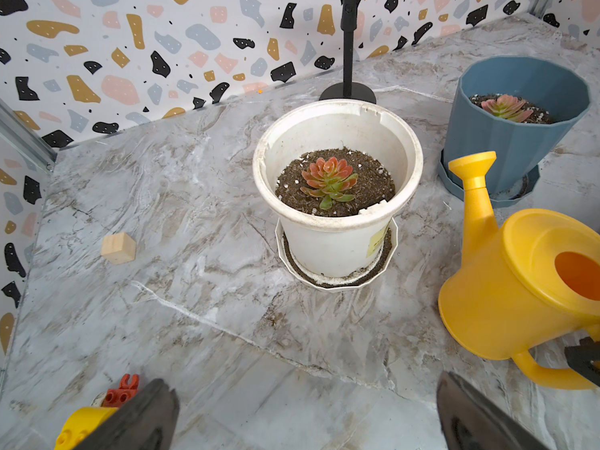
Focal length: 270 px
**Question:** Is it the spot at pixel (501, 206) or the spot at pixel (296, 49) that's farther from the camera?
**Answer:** The spot at pixel (296, 49) is further away.

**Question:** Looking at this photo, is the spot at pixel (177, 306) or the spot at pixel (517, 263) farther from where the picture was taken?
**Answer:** The spot at pixel (177, 306) is farther.

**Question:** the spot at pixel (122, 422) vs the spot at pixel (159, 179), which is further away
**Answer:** The spot at pixel (159, 179) lies farther out.

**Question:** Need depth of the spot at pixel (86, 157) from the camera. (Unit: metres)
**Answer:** 0.531 m from the camera.

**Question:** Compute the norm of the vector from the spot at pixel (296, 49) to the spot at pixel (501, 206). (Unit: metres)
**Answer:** Roughly 0.491 m.

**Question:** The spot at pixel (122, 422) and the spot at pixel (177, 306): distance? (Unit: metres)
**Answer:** ~0.311 m

